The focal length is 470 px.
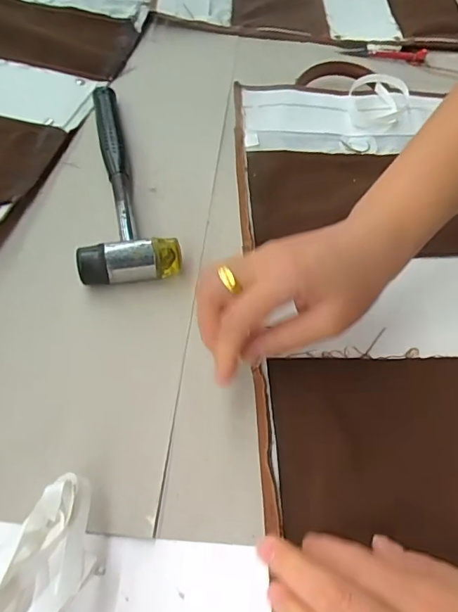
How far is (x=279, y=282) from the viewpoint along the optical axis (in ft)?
0.789

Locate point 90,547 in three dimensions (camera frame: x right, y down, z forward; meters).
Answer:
(-0.071, 0.123, 0.239)

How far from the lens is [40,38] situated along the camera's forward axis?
0.497 metres

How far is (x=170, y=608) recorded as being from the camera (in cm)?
22.8

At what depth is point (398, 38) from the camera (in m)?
0.571

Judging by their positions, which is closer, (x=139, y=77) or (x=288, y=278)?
(x=288, y=278)

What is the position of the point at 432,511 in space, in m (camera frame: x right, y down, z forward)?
(0.110, 0.111, 0.254)

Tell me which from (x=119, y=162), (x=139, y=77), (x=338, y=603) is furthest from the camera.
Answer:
(x=139, y=77)

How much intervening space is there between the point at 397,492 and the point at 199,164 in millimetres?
302

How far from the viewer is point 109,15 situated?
1.786 ft

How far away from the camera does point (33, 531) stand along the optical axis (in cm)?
21.5

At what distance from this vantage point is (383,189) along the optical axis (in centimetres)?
28.2

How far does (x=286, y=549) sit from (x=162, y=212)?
0.857 feet

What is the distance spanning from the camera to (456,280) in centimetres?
35.9

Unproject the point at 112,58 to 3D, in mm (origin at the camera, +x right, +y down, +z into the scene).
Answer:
(-123, -262, 496)

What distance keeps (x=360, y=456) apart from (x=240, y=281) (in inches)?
4.81

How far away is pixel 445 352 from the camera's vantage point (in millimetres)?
318

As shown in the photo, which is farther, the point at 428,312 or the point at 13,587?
the point at 428,312

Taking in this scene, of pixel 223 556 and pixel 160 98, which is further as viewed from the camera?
pixel 160 98

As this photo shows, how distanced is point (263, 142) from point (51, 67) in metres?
0.235

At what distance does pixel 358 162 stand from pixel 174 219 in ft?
0.594

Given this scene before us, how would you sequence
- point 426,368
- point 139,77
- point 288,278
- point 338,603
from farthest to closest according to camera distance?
point 139,77 → point 426,368 → point 288,278 → point 338,603

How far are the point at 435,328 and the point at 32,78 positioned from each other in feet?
1.460
